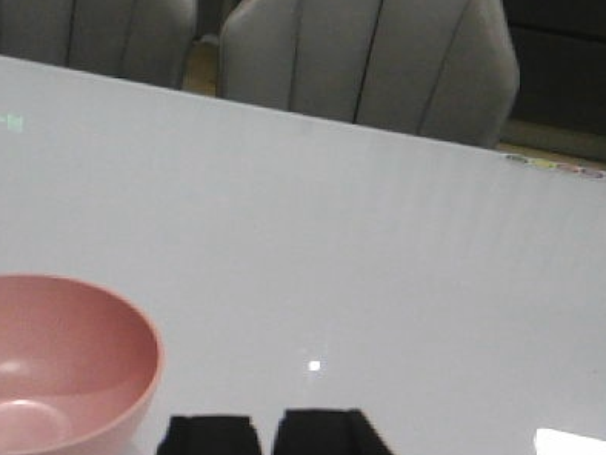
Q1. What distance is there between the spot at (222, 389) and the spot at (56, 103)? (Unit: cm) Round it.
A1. Roughly 48 cm.

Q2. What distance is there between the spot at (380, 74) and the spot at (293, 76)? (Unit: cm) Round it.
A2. Roughly 14 cm.

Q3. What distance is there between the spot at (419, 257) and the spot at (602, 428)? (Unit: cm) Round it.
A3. Roughly 20 cm.

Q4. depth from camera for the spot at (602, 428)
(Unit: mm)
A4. That's 466 mm.

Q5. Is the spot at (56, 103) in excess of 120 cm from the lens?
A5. No

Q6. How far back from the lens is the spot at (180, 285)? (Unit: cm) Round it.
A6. I'd estimate 52 cm.

